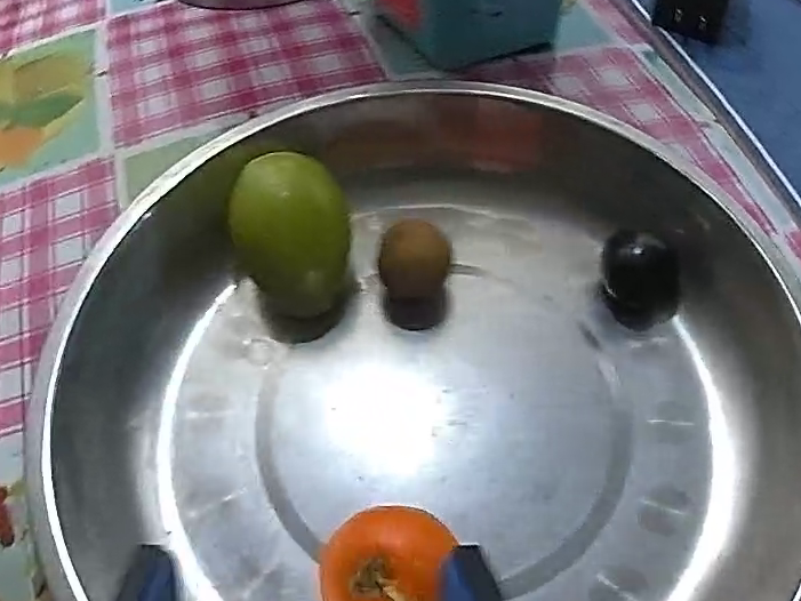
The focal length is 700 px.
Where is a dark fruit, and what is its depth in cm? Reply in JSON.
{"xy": [639, 274], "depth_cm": 20.5}
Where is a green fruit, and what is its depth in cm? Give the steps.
Pixel: (290, 234)
Opposite edges: (289, 151), (289, 319)
Apparent span = 319 - 151 = 168 px
Actual span ≈ 5.4 cm
Distance = focal length * actual span / apparent span = 700 * 5.4 / 168 = 22.5 cm
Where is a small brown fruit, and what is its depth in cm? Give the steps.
Pixel: (413, 257)
Opposite edges: (414, 218), (414, 301)
Apparent span = 301 - 218 = 83 px
Actual span ≈ 2.6 cm
Distance = focal length * actual span / apparent span = 700 * 2.6 / 83 = 21.9 cm
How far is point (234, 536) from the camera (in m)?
0.198
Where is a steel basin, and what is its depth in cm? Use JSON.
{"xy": [742, 309], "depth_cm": 19.0}
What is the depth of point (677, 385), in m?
0.200
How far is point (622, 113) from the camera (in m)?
0.262
